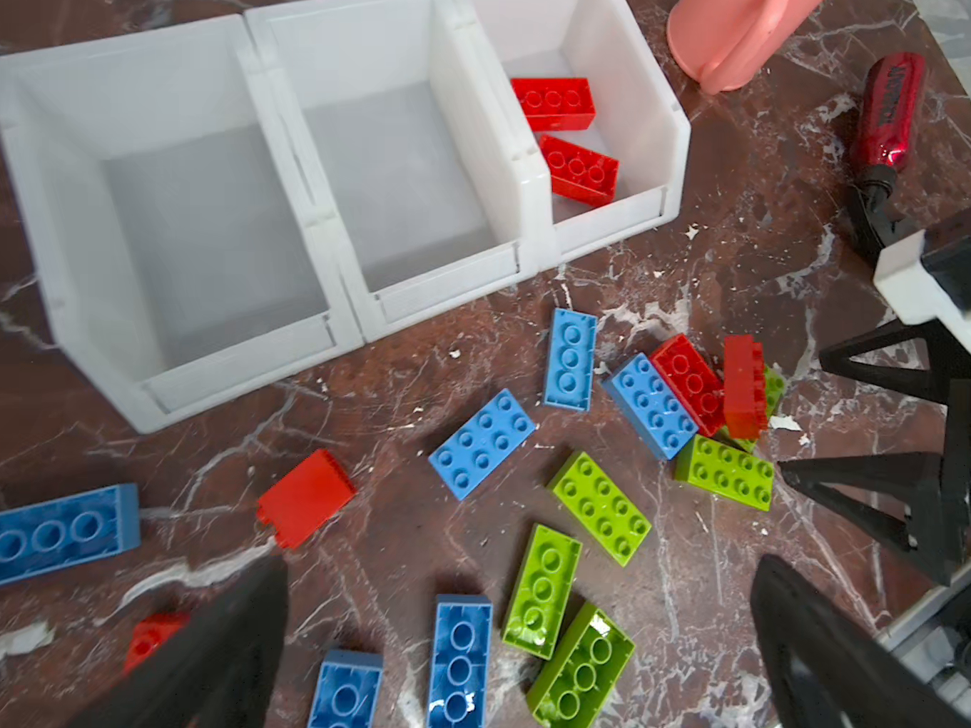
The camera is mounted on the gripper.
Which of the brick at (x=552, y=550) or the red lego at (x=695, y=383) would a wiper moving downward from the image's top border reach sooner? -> the red lego
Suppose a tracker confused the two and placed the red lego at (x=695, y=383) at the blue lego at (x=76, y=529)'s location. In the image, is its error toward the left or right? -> left
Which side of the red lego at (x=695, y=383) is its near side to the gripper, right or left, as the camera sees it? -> left
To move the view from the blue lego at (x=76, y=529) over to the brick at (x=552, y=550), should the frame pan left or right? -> right
